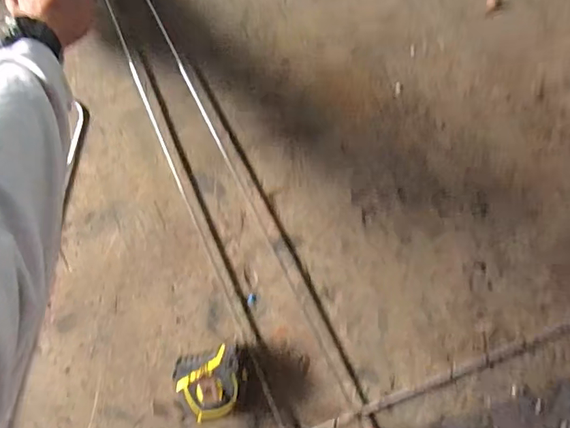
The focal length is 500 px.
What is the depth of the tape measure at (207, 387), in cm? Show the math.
Edges: (220, 345), (219, 419)
Actual size ≈ 7.7 cm
Size in the image = √((220 - 219)² + (419 - 345)²) = 74 px
Distance = focal length × actual size / size in the image = 500 × 7.7 / 74 = 52.0 cm
